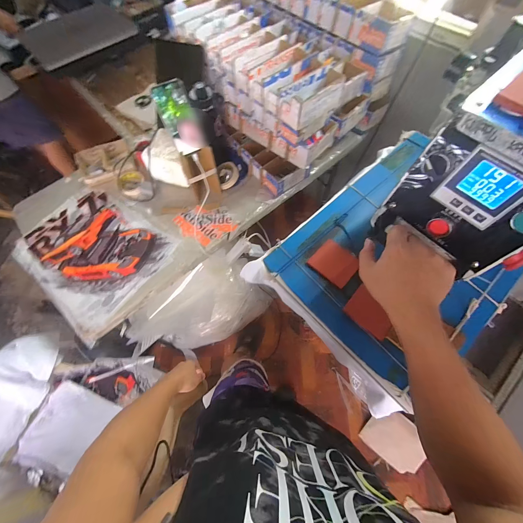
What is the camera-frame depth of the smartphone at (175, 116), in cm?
64.2
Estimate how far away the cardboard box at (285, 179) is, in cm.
82.4
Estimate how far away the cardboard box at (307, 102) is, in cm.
62.9
